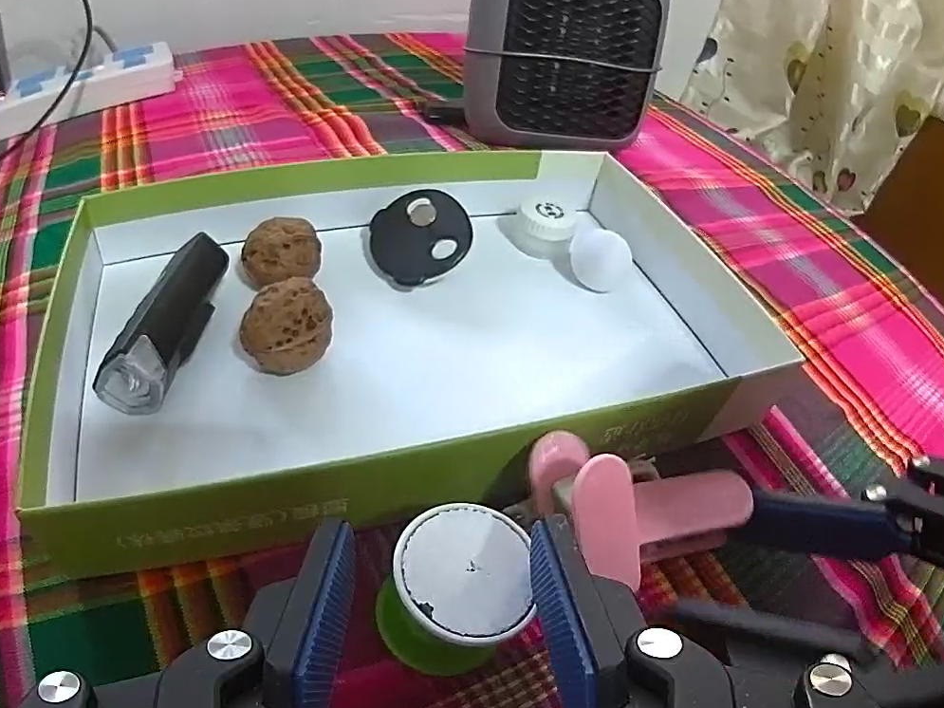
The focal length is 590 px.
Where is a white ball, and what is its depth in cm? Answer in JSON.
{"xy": [601, 261], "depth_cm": 22.9}
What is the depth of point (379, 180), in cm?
23.6
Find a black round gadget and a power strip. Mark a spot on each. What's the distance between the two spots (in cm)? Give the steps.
Black round gadget: at (423, 232), depth ≈ 22.1 cm
Power strip: at (34, 109), depth ≈ 30.6 cm
Difference across the image ≈ 31.1 cm
Depth difference = 30.6 - 22.1 = 8.5 cm
Total distance = √(difference across the image² + depth difference²) = √(31.1² + 8.5²) = 32.2 cm
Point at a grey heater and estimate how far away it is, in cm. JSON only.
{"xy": [565, 43], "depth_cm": 27.7}
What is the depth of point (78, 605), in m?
0.127
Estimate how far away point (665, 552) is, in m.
0.154
